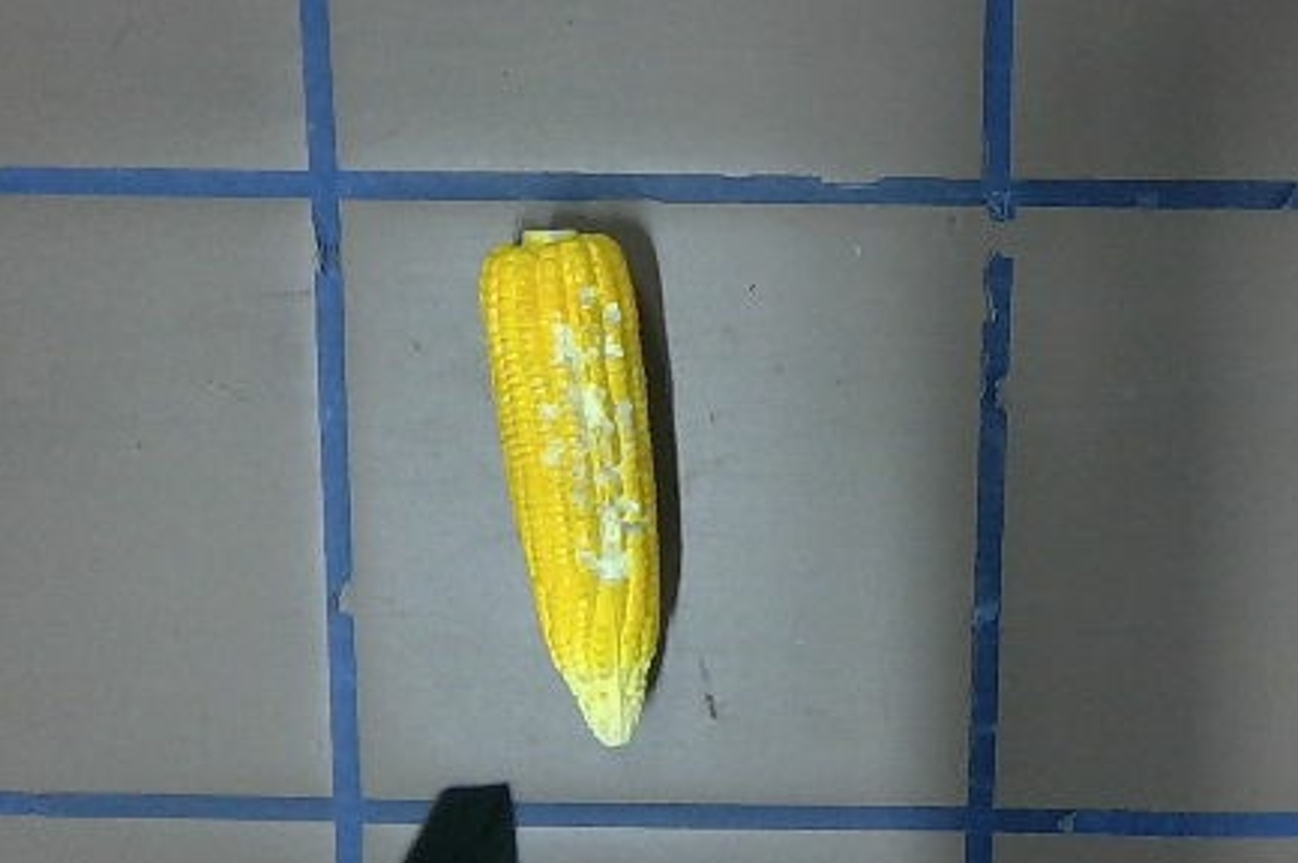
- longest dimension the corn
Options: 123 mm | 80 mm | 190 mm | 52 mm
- 190 mm
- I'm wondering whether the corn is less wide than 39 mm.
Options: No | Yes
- No
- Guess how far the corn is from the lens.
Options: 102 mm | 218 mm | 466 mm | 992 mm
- 466 mm
